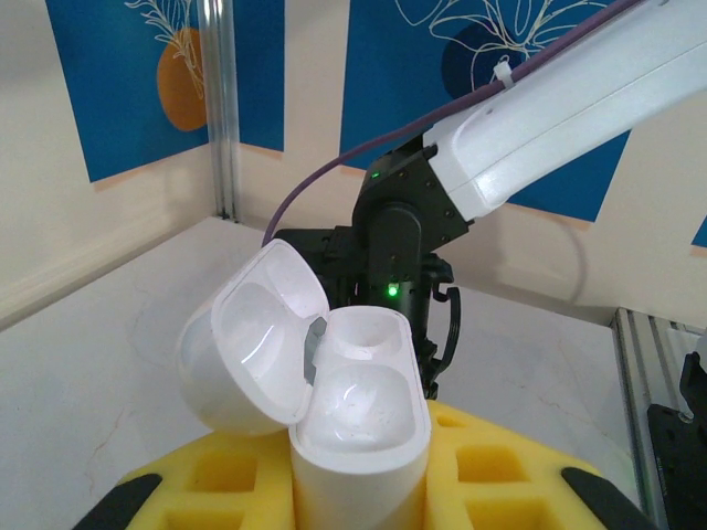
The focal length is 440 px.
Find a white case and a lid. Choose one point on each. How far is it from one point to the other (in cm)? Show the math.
White case: pixel (263, 370), depth ≈ 7.0 cm
Lid: pixel (246, 347), depth ≈ 7.0 cm
Difference across the image ≈ 0.5 cm
Depth difference = 7.0 − 7.0 = 0.0 cm
Total distance = √(difference across the image² + depth difference²) = √(0.5² + 0.0²) = 0.5 cm
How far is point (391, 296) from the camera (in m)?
0.30
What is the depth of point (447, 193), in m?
0.26
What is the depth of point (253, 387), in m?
0.07
